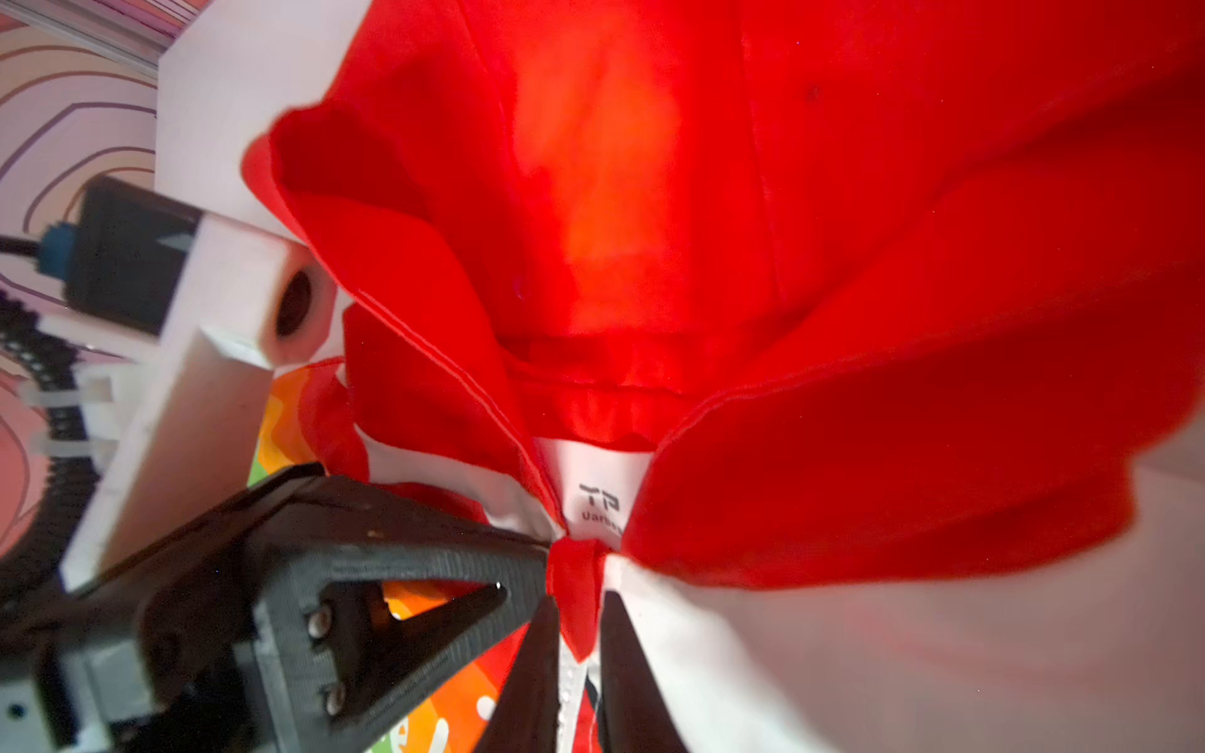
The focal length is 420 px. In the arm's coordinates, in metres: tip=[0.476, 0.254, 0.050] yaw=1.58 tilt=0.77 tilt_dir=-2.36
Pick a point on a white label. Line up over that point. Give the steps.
White label: at (596, 477)
Where the gripper would land: (640, 577)
Gap right in the picture ~ -0.014 m
Gap up in the picture ~ 0.024 m
Picture right, in the arm's axes = (cos(yaw), sin(yaw)) = (cos(1.58), sin(1.58)) = (-0.009, 1.000)
Picture up, in the arm's axes = (-sin(yaw), cos(yaw)) = (-1.000, -0.009)
Move = gap right * picture right + gap up * picture up = -0.014 * (-0.009, 1.000) + 0.024 * (-1.000, -0.009) = (-0.024, -0.014) m
Target = tip + move = (0.476, 0.254) + (-0.024, -0.014) = (0.452, 0.240) m
Distance to move = sqrt((-0.024)**2 + (-0.014)**2) = 0.028 m
Lined up before moving (within 0.02 m)? 0.028 >= 0.02, so no
